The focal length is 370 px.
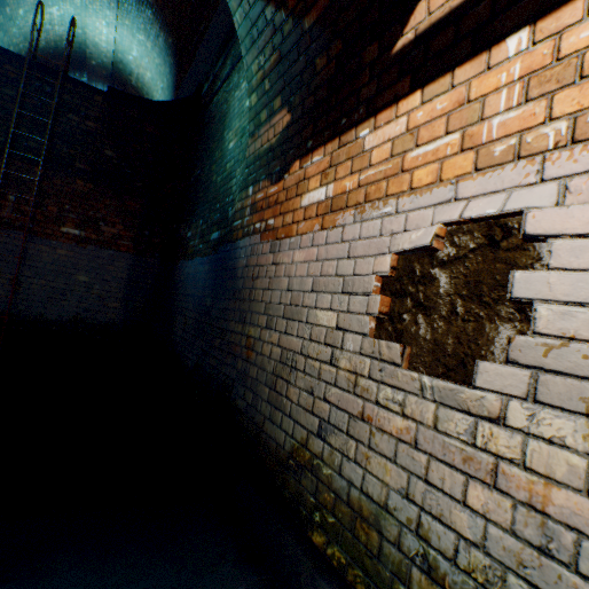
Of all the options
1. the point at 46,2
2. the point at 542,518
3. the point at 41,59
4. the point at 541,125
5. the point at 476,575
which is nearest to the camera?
the point at 542,518

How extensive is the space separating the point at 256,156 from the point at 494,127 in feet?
7.80

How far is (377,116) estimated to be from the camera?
72.6 inches

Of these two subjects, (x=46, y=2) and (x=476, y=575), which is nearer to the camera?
(x=476, y=575)

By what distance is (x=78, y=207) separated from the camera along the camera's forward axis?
661 cm

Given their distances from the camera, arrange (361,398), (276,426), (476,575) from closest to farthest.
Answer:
(476,575) < (361,398) < (276,426)

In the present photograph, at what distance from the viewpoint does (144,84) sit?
14.4 m

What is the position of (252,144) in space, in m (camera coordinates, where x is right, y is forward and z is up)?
(-0.36, 3.36, 1.32)

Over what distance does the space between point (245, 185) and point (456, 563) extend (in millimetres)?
3181

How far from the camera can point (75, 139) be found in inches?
259

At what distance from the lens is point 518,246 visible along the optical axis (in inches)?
43.0

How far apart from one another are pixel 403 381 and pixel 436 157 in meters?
0.90

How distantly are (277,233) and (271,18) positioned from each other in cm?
151

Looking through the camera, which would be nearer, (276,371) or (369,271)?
(369,271)

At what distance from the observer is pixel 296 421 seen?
2.04m

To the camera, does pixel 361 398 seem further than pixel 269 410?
No

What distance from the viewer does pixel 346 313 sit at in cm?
180

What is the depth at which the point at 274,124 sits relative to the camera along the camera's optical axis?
116 inches

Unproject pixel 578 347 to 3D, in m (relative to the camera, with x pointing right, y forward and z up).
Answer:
(0.72, 0.88, -0.14)

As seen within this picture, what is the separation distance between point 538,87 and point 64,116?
741cm

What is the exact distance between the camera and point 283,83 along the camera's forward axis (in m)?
2.76

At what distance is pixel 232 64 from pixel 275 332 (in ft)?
15.0

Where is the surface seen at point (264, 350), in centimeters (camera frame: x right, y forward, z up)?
(-20, 259, -40)
